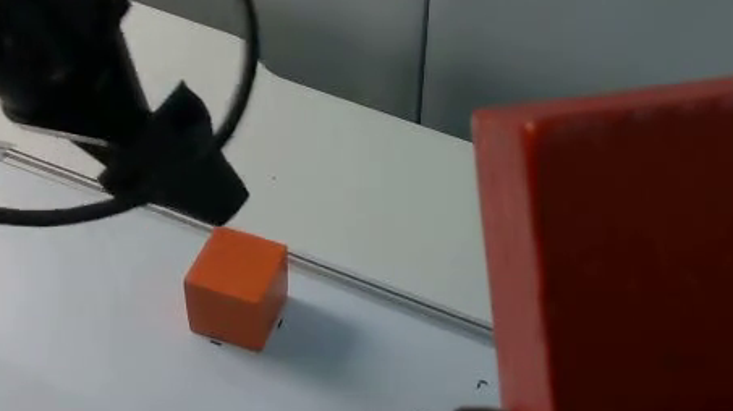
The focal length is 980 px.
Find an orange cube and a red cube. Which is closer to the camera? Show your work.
Orange cube: pixel (237, 288), depth ≈ 58.1 cm
Red cube: pixel (683, 319), depth ≈ 9.0 cm
Comparison: 9.0 < 58.1
Answer: red cube
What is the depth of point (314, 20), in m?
0.826
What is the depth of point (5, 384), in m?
0.600
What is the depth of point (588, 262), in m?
0.089
